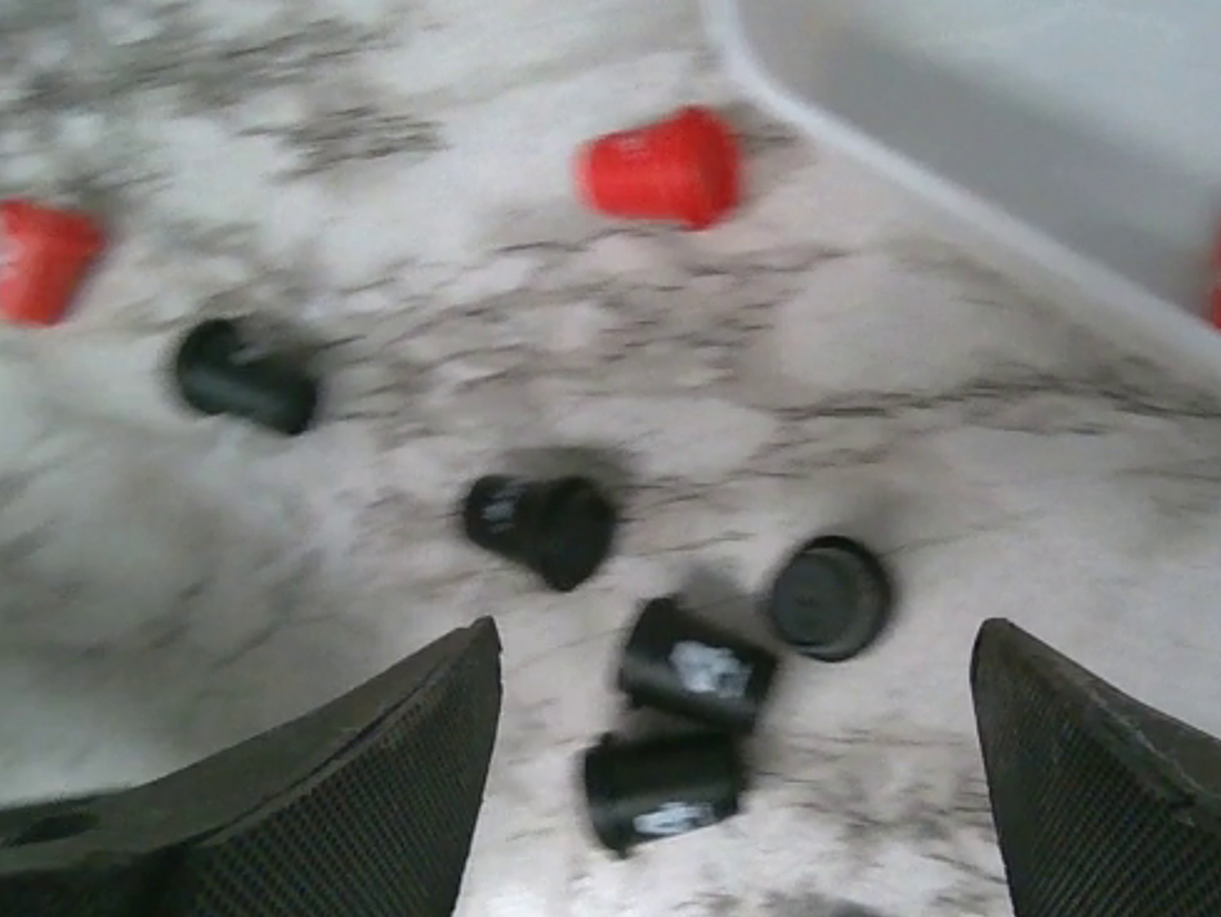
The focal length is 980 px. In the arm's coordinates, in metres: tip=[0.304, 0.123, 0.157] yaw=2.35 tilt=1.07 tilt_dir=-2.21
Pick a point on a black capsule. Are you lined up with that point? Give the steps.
Black capsule: at (228, 377)
Spot straight below the gripper: (864, 677)
Error right in the picture ≈ -0.205 m
Error up in the picture ≈ 0.100 m
Picture right, in the arm's axes = (cos(yaw), sin(yaw)) = (cos(2.35), sin(2.35)) = (-0.703, 0.711)
Picture up, in the arm's axes = (-sin(yaw), cos(yaw)) = (-0.711, -0.703)
Move = error right * picture right + error up * picture up = -0.205 * (-0.703, 0.711) + 0.100 * (-0.711, -0.703) = (0.073, -0.216) m
Target = tip + move = (0.304, 0.123) + (0.073, -0.216) = (0.377, -0.093) m
Length of the move = sqrt(0.073^2 + (-0.216)^2) = 0.228 m
Lined up (within 0.02 m)? 0.228 >= 0.02, so no
